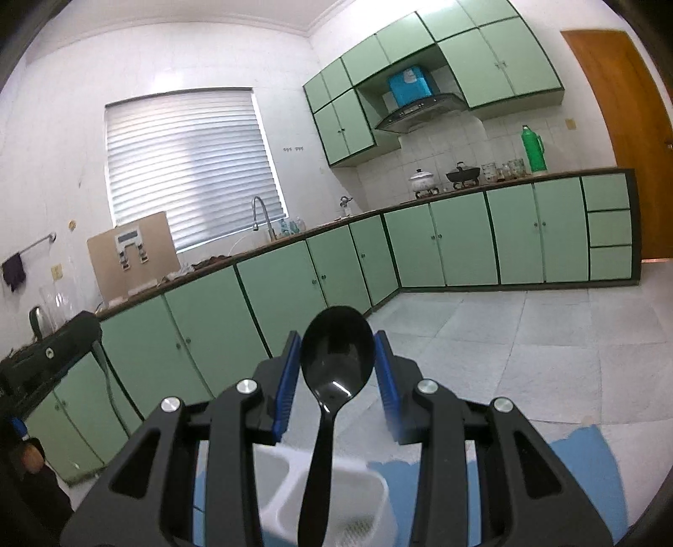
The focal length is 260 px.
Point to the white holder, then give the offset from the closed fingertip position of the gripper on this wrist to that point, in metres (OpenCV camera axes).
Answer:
[358,497], offset (0.015, 0.132, 0.013)

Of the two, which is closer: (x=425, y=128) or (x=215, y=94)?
(x=215, y=94)

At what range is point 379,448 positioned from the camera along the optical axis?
0.805m

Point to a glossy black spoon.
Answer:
(337, 358)

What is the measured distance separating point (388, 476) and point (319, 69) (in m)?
3.649

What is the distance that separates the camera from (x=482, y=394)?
87.2 cm

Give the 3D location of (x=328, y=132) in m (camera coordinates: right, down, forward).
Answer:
(-0.096, -1.489, 2.397)

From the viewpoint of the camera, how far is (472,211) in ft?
5.360

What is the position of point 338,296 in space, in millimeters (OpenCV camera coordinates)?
(9, 144, 1838)

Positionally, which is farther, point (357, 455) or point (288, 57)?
point (288, 57)

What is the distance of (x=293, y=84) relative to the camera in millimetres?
2269

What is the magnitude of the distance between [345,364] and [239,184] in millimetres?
2158

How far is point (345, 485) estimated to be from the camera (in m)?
0.155

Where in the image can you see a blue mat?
(581,471)

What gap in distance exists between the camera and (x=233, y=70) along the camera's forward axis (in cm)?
180.7

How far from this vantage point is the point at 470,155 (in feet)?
6.234

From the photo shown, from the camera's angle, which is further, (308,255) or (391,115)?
(391,115)

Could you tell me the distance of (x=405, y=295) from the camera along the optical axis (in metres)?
2.277

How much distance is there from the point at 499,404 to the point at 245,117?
101.07 inches

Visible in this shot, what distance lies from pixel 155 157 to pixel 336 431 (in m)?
2.153
